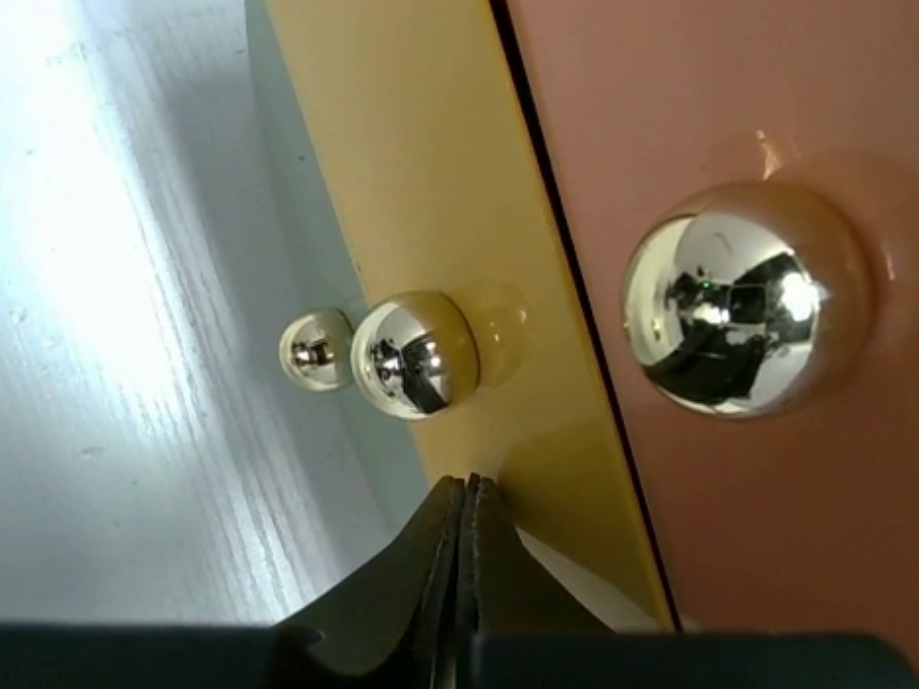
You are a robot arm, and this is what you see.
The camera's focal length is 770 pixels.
To fit around the small gold knob at column 416, row 363, the fingers should spread 2.1 centimetres.
As far as I can tell, the small gold knob at column 416, row 363 is 12.5 centimetres from the camera.
